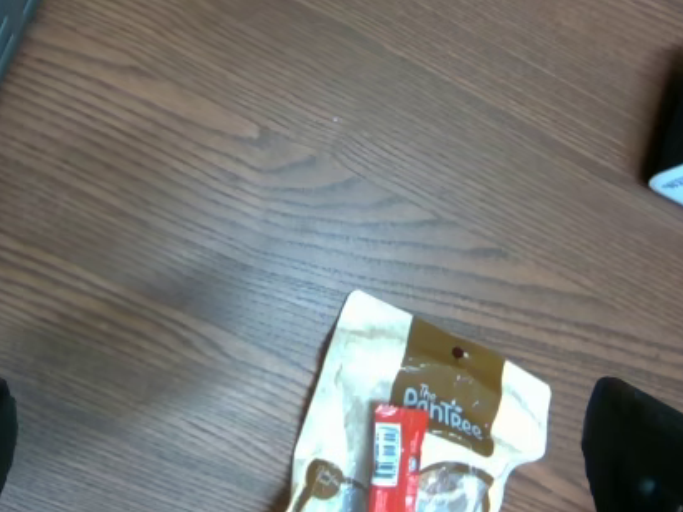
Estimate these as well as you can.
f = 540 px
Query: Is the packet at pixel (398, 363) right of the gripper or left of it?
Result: Right, no doubt.
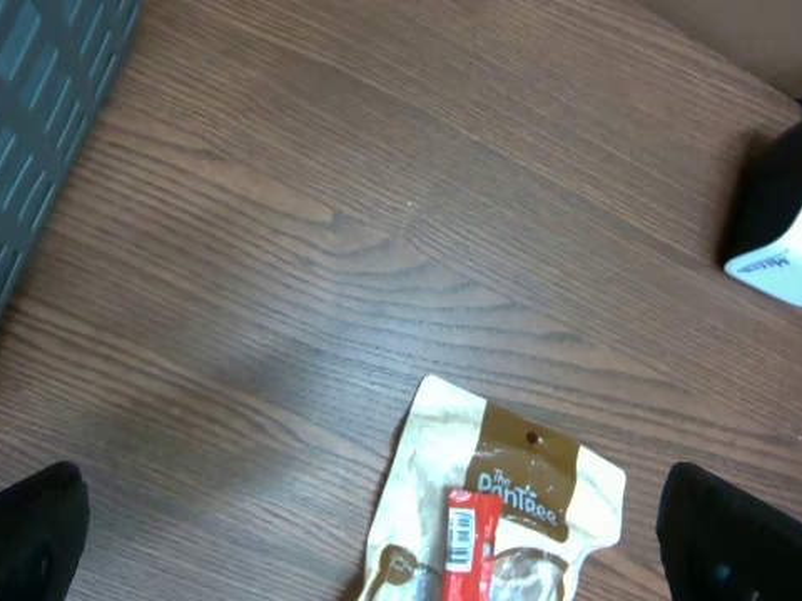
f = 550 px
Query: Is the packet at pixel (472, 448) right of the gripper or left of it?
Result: Right, no doubt.
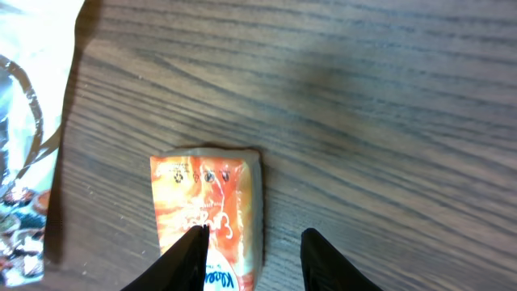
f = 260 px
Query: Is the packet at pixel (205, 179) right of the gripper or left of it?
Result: Left, no doubt.
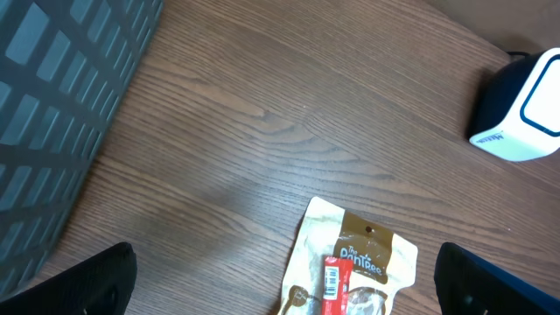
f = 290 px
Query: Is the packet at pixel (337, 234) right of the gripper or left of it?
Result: Right, no doubt.
